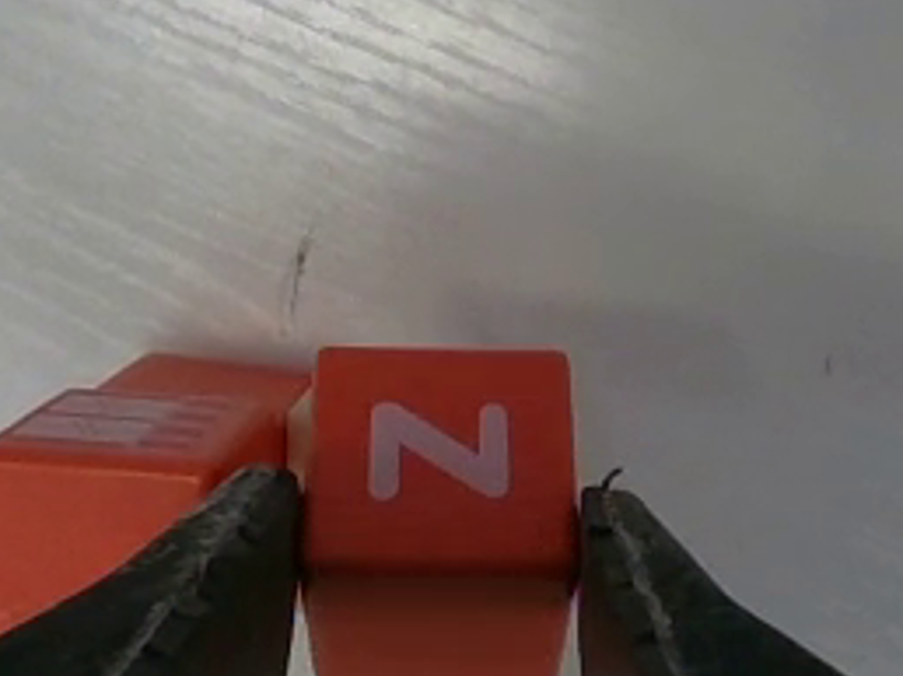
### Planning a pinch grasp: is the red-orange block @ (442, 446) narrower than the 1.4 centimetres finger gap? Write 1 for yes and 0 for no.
0

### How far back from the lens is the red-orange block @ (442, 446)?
15.3 centimetres

